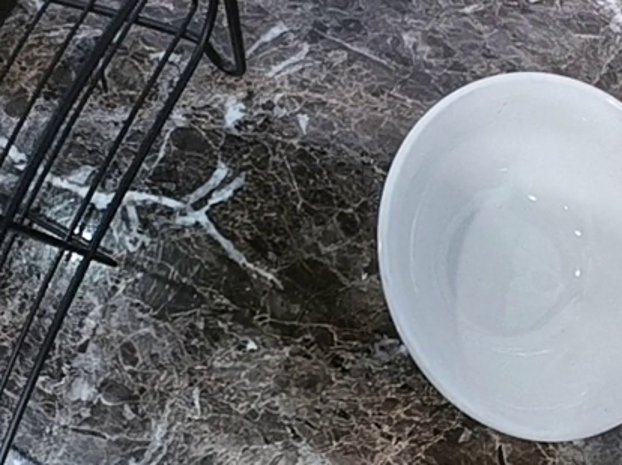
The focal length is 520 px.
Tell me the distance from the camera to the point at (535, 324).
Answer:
About 18.6 cm.
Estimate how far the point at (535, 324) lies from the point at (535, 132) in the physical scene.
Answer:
About 7.5 cm.
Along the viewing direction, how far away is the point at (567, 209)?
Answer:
About 17.8 cm.
